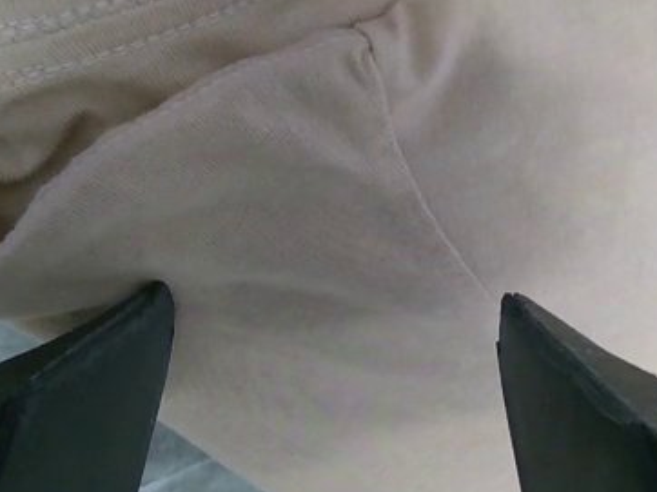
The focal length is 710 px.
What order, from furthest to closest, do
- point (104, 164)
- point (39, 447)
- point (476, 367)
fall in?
point (476, 367) > point (104, 164) > point (39, 447)

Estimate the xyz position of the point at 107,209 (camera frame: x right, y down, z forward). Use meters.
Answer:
(-0.039, -0.006, 0.127)

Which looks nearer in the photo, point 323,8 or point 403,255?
point 323,8

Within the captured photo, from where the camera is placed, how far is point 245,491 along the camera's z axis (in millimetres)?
189

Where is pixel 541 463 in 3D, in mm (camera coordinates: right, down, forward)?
(34, 35, 113)

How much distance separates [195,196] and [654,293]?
135mm

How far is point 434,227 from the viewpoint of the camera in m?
0.161

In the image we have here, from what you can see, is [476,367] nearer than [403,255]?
No

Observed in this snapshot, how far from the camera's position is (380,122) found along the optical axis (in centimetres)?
14.0

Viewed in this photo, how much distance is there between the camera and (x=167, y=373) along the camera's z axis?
0.524 ft

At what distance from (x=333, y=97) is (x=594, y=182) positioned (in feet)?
0.251

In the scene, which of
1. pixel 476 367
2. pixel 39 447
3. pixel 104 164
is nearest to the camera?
pixel 39 447

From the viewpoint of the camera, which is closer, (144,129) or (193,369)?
(144,129)

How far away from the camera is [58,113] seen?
12.7cm

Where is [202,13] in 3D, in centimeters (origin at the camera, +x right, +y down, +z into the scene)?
(-2.3, -4.2, 12.7)

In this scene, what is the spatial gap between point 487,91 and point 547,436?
75mm

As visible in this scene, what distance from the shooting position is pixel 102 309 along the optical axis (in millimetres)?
145

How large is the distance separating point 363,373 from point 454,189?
0.171 ft

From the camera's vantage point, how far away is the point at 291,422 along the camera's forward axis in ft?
0.592

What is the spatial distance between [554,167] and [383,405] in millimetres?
75

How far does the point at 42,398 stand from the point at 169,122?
52 millimetres

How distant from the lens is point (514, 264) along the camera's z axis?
6.98 inches

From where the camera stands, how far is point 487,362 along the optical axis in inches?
7.50
